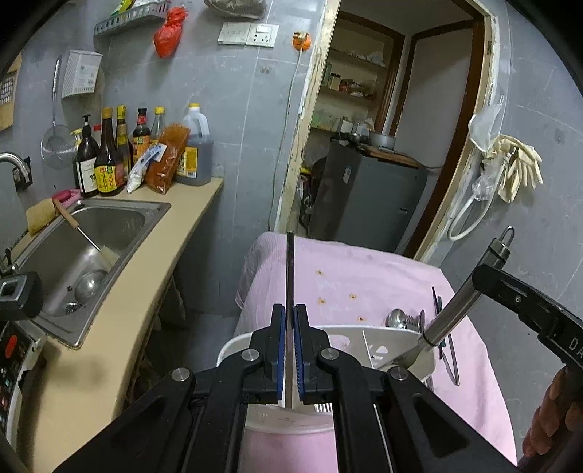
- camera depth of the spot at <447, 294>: 442 mm.
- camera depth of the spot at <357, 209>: 1164 mm.
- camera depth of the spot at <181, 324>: 983 mm.
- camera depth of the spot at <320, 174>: 1574 mm.
